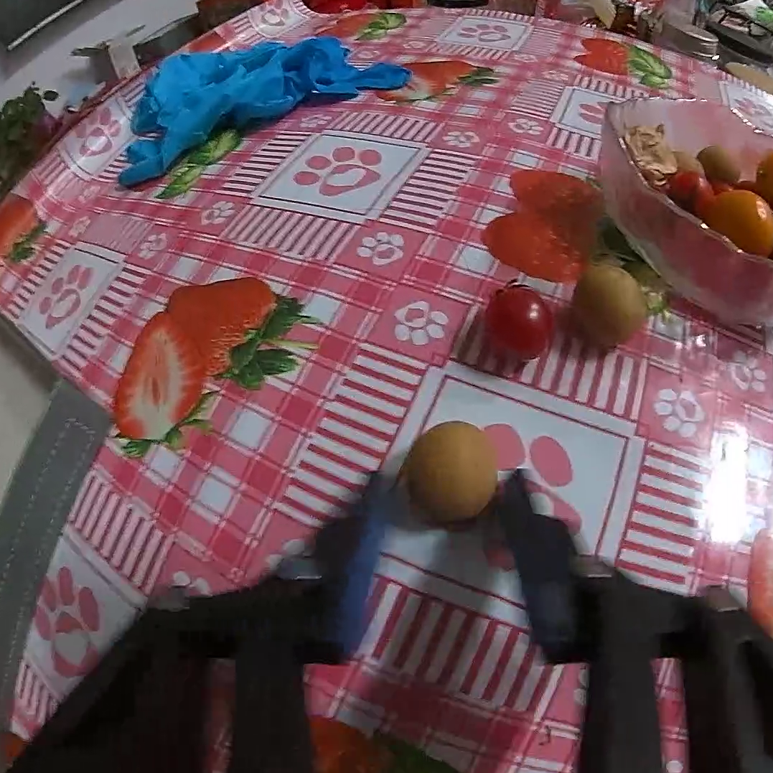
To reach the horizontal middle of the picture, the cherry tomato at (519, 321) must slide left.
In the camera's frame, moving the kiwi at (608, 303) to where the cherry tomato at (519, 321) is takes 3 cm to the left, 1 cm down and 0 cm forward.
